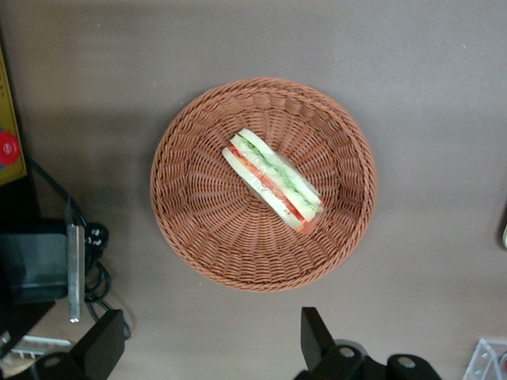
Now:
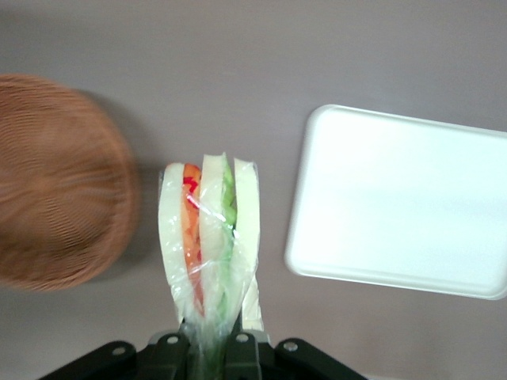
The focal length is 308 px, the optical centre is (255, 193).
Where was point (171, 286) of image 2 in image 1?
moved
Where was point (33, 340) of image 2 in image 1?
[245, 326]
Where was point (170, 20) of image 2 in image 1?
out of view
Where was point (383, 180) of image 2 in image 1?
out of view
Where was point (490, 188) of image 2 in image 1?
out of view
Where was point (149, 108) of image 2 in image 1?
[374, 92]
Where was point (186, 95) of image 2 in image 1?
[416, 74]
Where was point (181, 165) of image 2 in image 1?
moved
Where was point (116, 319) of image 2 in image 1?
[323, 304]
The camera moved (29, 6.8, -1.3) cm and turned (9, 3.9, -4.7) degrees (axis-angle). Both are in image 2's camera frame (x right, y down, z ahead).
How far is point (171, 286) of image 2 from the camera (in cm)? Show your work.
Match in image 1: it moved, so can't triangulate
Estimated depth ~ 13.9 cm
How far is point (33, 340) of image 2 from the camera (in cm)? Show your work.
Match in image 1: (245, 326)
Lens distortion: small
With the camera's turn undone = (245, 326) rotated by (-9, -3.9, 4.7) degrees = (208, 387)
Parallax in x = 208 - 33 = 175 px
Pixels from centre = 208 - 255 = -47 px
Depth = (focal length * move right - pixels from centre * move ahead) / parallax = (308 * 29 - (-47) * (-1.3)) / 175 = (8932 - 61.1) / 175 = 8870.9 / 175 = 50.7 cm
